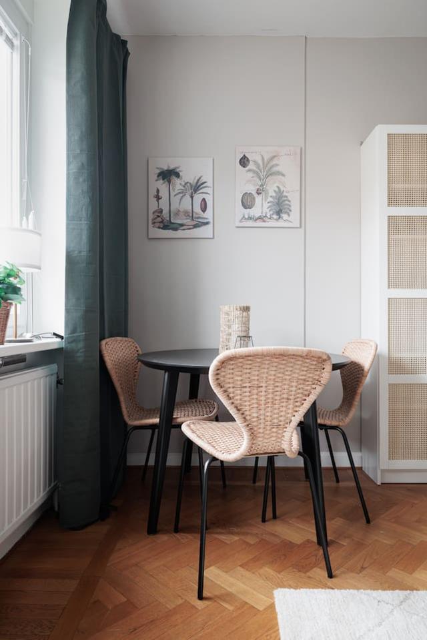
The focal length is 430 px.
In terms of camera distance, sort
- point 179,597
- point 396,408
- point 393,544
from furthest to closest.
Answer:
1. point 396,408
2. point 393,544
3. point 179,597

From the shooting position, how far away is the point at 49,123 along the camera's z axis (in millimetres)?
2100

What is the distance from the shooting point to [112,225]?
8.00ft

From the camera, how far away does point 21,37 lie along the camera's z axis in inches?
82.2

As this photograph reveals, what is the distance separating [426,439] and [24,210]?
2.53m

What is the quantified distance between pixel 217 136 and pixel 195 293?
3.44ft

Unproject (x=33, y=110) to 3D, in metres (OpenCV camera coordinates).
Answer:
(-0.89, -1.03, 2.11)

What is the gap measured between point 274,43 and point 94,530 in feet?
10.1

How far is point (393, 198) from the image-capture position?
2.50 m

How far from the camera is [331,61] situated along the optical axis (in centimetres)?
285

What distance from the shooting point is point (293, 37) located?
2.82m

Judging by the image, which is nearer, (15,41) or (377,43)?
(15,41)

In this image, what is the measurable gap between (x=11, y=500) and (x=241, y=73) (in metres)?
2.78

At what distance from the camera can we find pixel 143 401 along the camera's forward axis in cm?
284

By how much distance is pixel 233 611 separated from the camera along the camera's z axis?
1.39m

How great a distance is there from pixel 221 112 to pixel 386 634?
2821 mm

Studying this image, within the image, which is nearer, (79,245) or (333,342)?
(79,245)

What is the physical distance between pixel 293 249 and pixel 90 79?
1.53 m

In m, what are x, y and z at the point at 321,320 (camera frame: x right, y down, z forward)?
(0.71, 0.00, 2.82)

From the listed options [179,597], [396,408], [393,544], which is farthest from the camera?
[396,408]

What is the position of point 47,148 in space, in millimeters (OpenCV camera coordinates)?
(-816, -840, 2098)

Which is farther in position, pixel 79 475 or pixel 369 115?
pixel 369 115

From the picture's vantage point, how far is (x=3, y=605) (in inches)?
56.0
